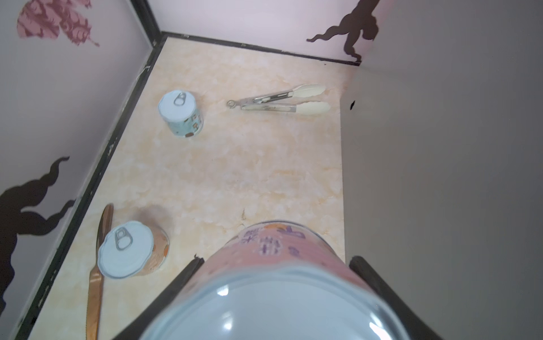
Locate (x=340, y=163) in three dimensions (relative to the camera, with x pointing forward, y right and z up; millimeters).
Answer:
(444, 155, -4)

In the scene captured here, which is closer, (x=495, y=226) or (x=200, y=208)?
(x=495, y=226)

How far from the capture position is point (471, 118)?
0.553ft

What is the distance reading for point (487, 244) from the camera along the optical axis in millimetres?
145

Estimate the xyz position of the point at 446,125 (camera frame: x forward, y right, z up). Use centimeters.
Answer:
(19.2, 17.4, 3.3)

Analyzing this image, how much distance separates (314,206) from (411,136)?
214 millimetres

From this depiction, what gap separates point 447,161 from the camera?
0.610ft

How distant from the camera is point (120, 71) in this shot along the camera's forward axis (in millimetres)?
478

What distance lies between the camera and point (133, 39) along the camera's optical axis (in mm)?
508

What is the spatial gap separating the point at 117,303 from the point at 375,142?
19.10 inches

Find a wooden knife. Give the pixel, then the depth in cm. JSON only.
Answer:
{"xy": [94, 300], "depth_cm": 29.9}

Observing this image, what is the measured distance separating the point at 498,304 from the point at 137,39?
77.7cm

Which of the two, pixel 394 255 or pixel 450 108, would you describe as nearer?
pixel 450 108

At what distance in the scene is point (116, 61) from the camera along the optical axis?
46.3cm

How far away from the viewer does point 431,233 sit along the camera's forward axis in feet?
0.631

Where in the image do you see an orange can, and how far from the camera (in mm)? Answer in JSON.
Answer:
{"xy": [132, 250], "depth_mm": 281}

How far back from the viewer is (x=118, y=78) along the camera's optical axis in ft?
1.558

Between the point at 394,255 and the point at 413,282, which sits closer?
the point at 413,282

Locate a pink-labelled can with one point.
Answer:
(281, 250)

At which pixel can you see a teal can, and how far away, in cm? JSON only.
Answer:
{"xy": [180, 113], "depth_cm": 38.4}

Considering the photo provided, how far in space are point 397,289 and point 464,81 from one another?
8.71 inches
